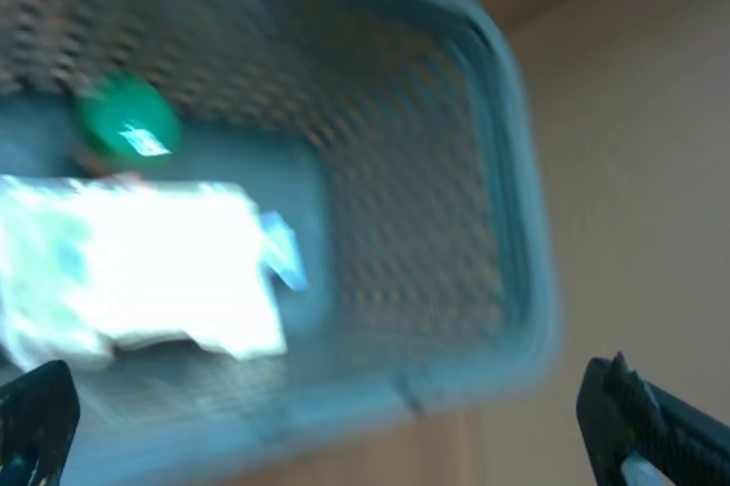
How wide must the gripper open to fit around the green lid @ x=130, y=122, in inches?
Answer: 2.9 inches.
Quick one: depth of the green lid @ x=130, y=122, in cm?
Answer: 38.5 centimeters.
